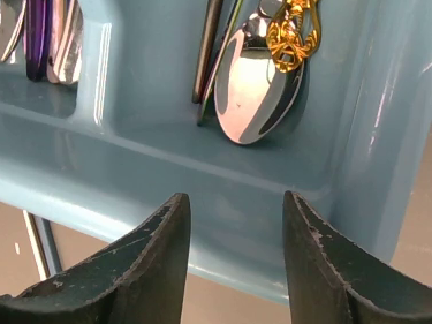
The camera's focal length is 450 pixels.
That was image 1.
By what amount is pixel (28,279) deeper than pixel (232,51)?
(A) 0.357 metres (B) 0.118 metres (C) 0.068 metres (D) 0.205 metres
(B) 0.118 metres
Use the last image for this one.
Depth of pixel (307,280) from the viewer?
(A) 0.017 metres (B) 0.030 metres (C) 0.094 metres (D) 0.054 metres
(C) 0.094 metres
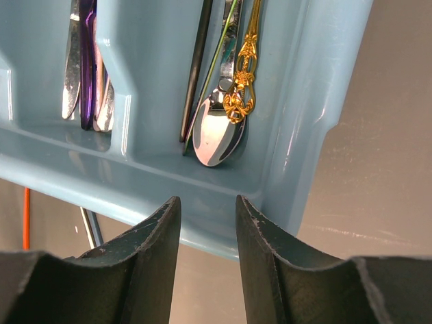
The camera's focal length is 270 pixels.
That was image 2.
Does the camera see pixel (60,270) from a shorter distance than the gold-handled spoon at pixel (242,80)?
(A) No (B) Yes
(B) Yes
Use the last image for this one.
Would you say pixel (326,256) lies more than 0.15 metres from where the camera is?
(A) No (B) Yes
(A) No
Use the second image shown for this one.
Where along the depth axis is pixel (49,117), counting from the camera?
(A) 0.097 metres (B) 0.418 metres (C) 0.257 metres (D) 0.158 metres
(C) 0.257 metres
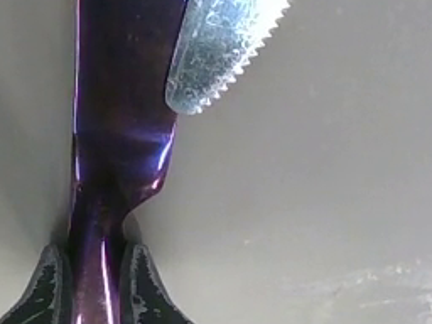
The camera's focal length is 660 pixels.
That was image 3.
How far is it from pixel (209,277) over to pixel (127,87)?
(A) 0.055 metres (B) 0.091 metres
(A) 0.055 metres
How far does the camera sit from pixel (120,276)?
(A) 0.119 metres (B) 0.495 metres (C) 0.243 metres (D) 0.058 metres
(A) 0.119 metres
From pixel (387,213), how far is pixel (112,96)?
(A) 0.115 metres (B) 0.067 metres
(B) 0.067 metres
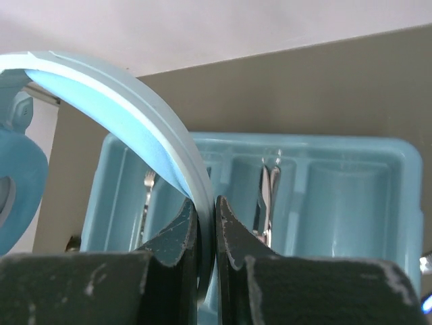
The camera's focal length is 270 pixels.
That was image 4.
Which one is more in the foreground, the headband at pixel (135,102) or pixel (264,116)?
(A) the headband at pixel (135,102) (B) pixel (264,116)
(A) the headband at pixel (135,102)
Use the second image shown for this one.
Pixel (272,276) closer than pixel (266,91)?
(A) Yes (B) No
(A) Yes
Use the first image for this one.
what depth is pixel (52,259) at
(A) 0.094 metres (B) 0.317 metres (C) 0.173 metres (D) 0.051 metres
(B) 0.317 metres
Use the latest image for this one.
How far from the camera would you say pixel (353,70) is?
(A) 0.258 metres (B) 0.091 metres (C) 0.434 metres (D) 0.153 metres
(C) 0.434 metres
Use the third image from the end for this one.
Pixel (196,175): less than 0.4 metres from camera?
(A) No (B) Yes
(B) Yes
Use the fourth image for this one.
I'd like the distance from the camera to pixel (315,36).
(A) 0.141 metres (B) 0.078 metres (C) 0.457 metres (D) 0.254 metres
(C) 0.457 metres
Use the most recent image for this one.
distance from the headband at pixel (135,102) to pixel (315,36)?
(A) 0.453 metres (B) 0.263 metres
(A) 0.453 metres
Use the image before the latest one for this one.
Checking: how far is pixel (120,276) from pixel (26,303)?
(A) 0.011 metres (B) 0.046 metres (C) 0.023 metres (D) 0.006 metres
(C) 0.023 metres
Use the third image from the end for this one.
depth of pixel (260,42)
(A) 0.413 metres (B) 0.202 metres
(B) 0.202 metres
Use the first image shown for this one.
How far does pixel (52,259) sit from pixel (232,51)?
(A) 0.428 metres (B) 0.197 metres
(B) 0.197 metres
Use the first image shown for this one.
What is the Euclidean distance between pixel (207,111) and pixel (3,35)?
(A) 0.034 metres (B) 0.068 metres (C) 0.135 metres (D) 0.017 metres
(C) 0.135 metres
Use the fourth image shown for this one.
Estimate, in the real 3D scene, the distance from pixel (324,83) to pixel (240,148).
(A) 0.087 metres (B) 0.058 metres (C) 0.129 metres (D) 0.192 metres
(D) 0.192 metres
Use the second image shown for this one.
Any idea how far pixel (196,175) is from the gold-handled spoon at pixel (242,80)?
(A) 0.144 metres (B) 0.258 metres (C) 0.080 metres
(C) 0.080 metres
